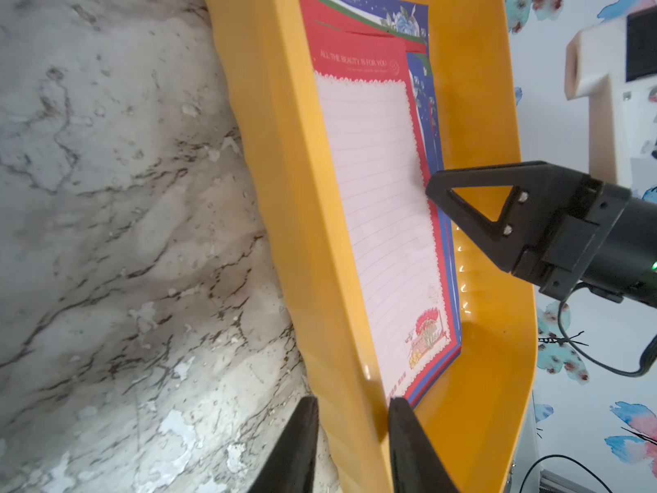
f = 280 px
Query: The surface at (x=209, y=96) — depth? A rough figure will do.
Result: The depth at the surface at (x=209, y=96) is 5in.
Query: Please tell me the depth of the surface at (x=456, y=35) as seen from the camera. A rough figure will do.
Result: From the lens, the surface at (x=456, y=35) is about 9in away.
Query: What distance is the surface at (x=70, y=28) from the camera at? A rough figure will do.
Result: In camera coordinates, the surface at (x=70, y=28) has a depth of 4in.
